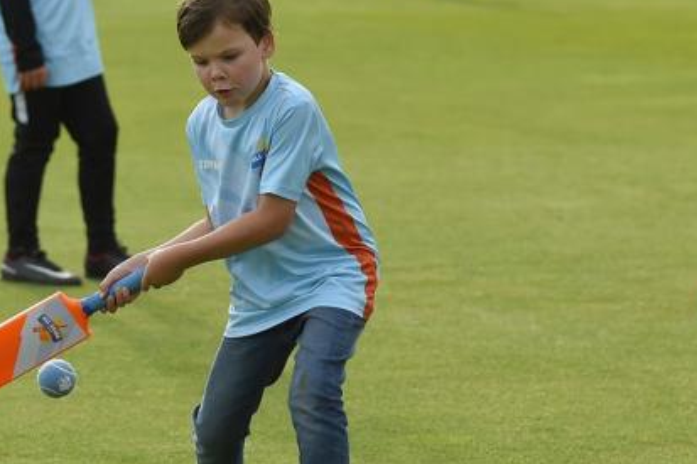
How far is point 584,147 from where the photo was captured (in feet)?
48.1

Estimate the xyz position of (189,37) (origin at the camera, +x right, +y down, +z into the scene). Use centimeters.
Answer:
(-41, -50, 646)

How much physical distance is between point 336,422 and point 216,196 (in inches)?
27.3

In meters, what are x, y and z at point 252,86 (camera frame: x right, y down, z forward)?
(-0.25, -0.38, 6.54)

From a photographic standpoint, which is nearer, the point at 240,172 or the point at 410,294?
the point at 240,172

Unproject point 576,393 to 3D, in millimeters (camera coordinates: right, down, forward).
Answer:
(819, 582, 9052)

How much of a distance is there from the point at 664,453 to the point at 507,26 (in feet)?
39.9

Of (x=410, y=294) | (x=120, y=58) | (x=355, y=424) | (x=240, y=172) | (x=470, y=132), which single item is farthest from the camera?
(x=120, y=58)

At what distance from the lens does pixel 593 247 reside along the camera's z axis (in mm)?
11798

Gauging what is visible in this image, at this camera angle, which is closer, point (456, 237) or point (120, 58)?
point (456, 237)

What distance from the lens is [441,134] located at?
15.1m

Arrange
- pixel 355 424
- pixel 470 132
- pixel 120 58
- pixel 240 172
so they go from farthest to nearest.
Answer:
pixel 120 58
pixel 470 132
pixel 355 424
pixel 240 172

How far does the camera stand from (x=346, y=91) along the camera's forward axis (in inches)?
658

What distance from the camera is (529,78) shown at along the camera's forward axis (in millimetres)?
17405

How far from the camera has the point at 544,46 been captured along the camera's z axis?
748 inches

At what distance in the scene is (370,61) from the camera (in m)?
18.2

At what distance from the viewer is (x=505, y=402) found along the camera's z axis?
29.4 feet

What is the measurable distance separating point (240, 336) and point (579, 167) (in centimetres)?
740

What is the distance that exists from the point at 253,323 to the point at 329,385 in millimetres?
312

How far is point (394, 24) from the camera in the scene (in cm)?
2026

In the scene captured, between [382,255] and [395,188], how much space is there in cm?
181

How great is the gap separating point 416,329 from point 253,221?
3.65m
